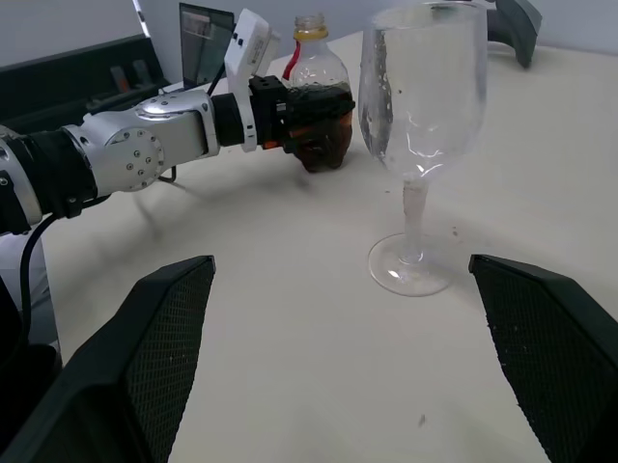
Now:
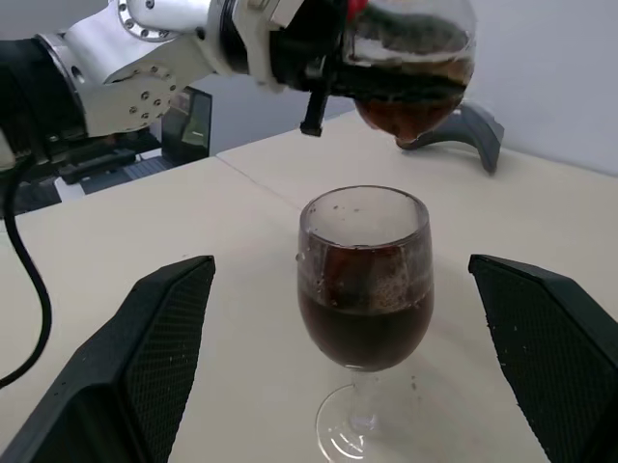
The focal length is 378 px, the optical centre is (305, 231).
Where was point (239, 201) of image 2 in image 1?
hidden
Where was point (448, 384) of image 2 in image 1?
[488, 236]
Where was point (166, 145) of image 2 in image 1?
[188, 74]
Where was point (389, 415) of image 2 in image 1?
[434, 260]
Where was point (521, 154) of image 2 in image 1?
[559, 49]
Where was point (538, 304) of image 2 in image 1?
on the gripper
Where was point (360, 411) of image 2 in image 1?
[407, 258]
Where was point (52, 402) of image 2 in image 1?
on the gripper
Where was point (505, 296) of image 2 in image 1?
on the gripper
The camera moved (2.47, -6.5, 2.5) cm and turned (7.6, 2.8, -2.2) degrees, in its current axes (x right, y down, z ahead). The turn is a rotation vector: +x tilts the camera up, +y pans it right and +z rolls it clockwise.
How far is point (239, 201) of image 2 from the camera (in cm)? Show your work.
Match in image 1: hidden, so can't triangulate
Depth by eye ≈ 54.2 cm
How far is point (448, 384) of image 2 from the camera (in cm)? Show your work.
Match in image 1: (488, 236)
Lens distortion: small
Corrected for the turn = (488, 236) rotated by (-7.6, -2.8, 2.2) degrees = (466, 293)
Disparity in y = 293 - 384 = -91 px
Pixels from centre = 293 - 231 = 62 px
Depth = (focal length · move down - pixels from centre · move ahead) / disparity = (378 · (-6.5) - 62 · 2.5) / (-91) = (-2457 - 155) / (-91) = -2612 / (-91) = 28.7 cm
